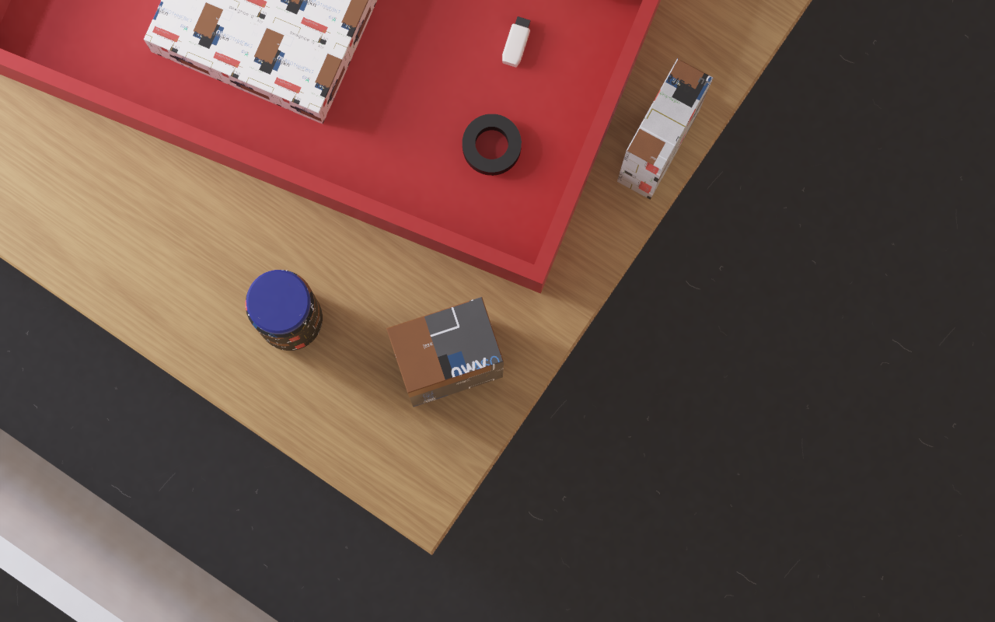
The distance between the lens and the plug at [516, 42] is 2.45 metres.
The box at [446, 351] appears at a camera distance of 2.27 metres.
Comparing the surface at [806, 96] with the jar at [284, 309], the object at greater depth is the surface at [806, 96].
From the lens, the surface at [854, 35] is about 3.31 metres away.
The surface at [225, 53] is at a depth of 2.41 metres.
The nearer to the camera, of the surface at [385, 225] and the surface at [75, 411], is the surface at [385, 225].
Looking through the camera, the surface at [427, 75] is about 2.46 metres away.
